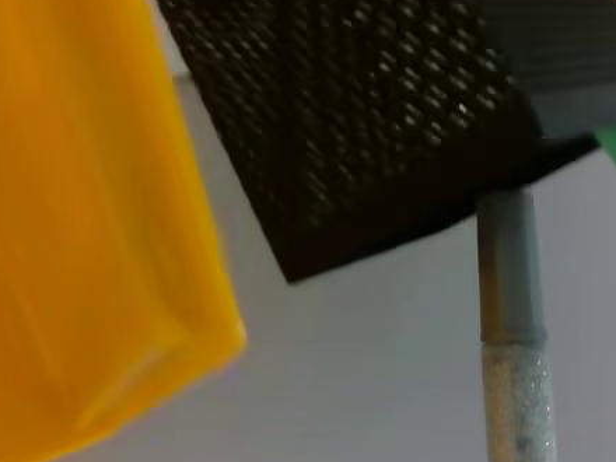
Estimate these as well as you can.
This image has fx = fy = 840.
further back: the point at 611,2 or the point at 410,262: The point at 410,262.
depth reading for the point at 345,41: 16.8 cm.
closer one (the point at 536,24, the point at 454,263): The point at 536,24.
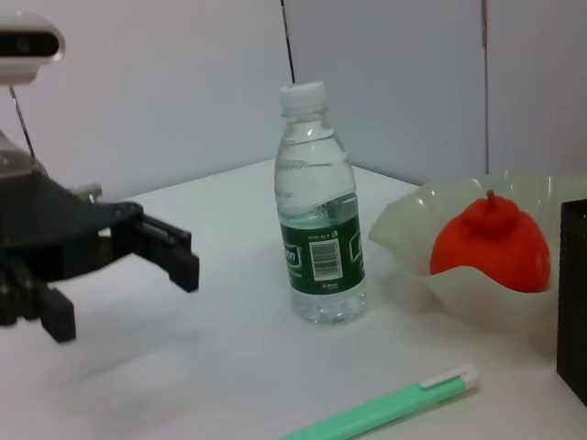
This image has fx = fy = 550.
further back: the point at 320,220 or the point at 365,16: The point at 365,16.
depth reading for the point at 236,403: 35.7 cm.
